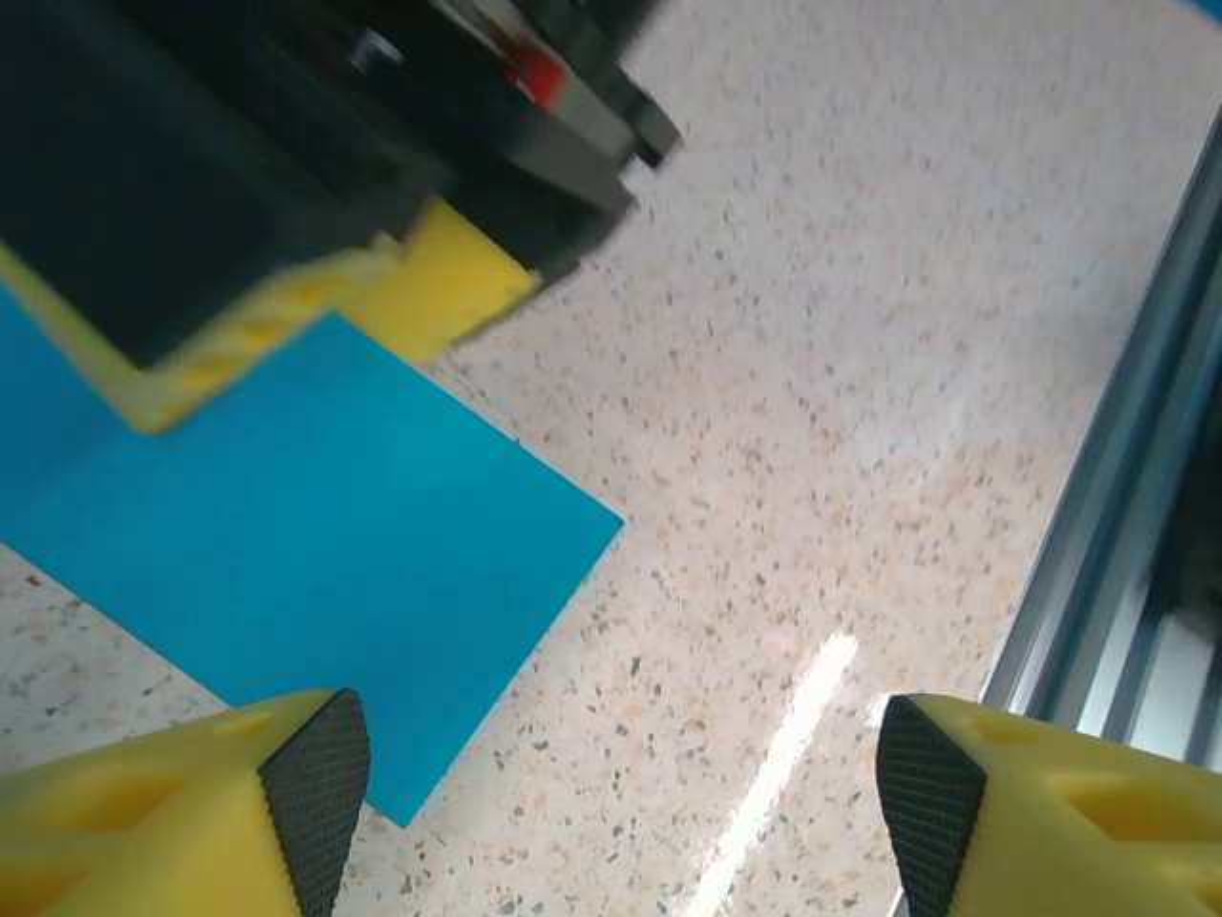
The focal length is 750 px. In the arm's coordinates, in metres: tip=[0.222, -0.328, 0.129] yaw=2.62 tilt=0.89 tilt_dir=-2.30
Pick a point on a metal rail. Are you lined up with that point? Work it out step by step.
Metal rail: at (1127, 480)
Where the gripper would land if it went straight down: (510, 748)
Error right in the picture ≈ 0.228 m
Error up in the picture ≈ 0.097 m
Picture right, in the arm's axes = (cos(yaw), sin(yaw)) = (cos(2.62), sin(2.62)) = (-0.867, 0.498)
Picture up, in the arm's axes = (-sin(yaw), cos(yaw)) = (-0.498, -0.867)
Move = error right · picture right + error up · picture up = 0.228 · (-0.867, 0.498) + 0.097 · (-0.498, -0.867) = (-0.246, 0.029) m
Target = tip + move = (0.222, -0.328) + (-0.246, 0.029) = (-0.024, -0.299) m
Length of the move = √((-0.246)² + 0.029²) = 0.248 m
Lined up (within 0.02 m)? 0.248 ≥ 0.02, so no
